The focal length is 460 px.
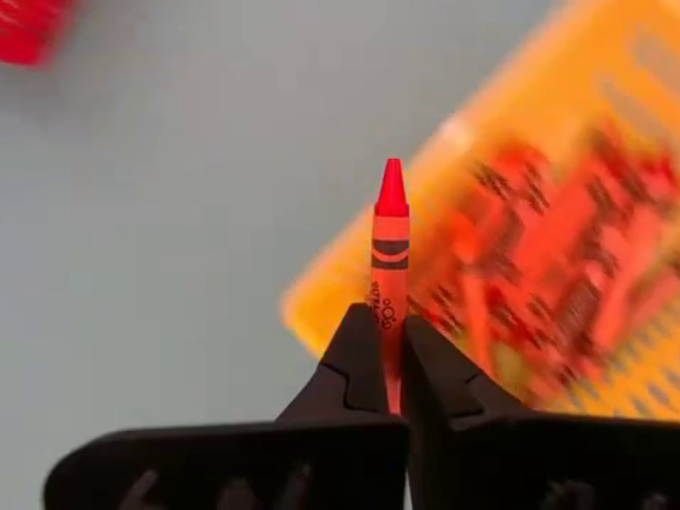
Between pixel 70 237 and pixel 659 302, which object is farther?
pixel 70 237

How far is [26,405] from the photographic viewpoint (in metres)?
0.256

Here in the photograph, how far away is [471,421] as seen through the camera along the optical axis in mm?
60

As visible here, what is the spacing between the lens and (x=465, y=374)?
0.074 meters

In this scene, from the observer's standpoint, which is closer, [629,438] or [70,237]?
[629,438]

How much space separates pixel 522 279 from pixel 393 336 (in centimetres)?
11.1

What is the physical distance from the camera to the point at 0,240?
0.262m

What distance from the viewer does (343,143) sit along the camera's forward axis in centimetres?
21.3

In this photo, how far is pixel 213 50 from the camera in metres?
0.230

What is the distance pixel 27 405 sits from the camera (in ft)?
0.839

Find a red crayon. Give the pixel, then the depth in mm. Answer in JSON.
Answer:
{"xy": [390, 242], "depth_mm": 96}

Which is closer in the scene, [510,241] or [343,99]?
[510,241]

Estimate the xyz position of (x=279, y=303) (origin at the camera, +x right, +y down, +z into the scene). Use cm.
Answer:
(-2.8, 2.3, 22.0)

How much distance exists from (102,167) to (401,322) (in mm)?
211

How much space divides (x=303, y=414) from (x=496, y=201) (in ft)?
0.499

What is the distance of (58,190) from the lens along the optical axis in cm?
25.2

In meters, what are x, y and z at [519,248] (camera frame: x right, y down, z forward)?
(0.073, -0.003, 0.187)

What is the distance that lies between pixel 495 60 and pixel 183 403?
21.7 cm
